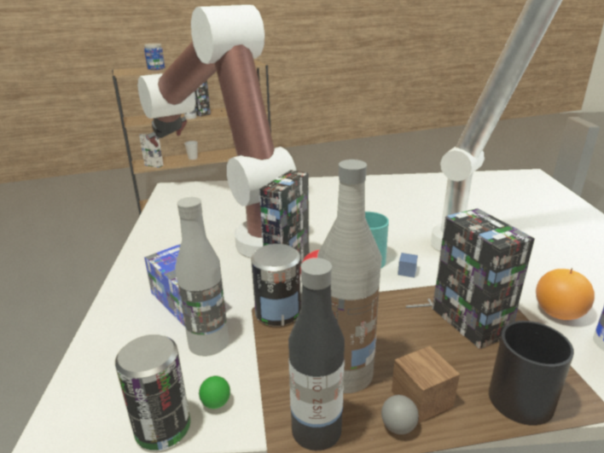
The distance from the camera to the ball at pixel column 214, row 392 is 57.5 cm.
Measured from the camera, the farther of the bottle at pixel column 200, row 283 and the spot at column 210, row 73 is the spot at column 210, row 73.
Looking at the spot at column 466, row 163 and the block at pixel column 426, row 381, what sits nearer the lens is the block at pixel column 426, row 381.
